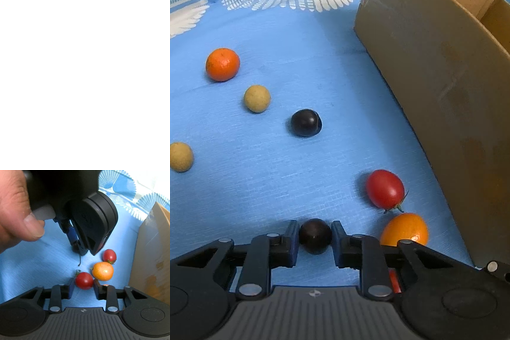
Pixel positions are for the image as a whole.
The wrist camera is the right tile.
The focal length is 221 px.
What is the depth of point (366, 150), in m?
0.203
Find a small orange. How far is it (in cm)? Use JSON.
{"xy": [222, 64], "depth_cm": 19.9}
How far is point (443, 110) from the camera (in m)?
0.164
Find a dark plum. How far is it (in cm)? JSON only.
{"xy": [306, 122], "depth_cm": 18.8}
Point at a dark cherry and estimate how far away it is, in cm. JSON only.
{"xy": [315, 235], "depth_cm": 13.6}
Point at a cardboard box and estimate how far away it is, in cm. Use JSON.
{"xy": [456, 108], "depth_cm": 14.8}
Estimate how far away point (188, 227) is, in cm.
16.4
